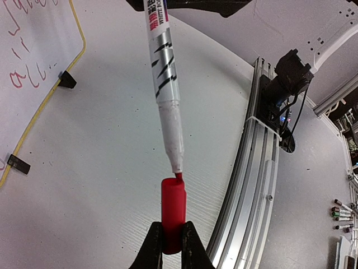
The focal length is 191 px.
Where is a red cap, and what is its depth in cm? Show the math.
Pixel: (172, 202)
Edges: (161, 213), (186, 213)
Size in pixels = 186 - 161 = 25 px
Real size ≈ 1.1 cm
Depth = focal length · real size / size in pixels = 191 · 1.1 / 25 = 8.4 cm
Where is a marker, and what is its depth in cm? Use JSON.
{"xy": [162, 67], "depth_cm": 7.2}
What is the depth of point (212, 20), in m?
0.542
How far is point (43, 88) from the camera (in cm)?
22.6
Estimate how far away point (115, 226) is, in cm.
21.2
